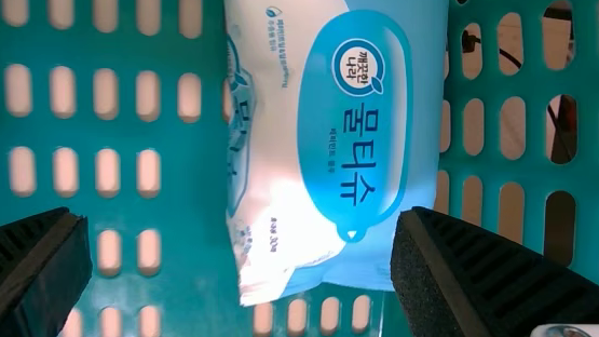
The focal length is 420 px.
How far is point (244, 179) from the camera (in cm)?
16.4
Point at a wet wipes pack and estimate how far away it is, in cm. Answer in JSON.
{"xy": [336, 32], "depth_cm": 15.0}
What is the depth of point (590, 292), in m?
0.077
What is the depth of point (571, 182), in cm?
13.2
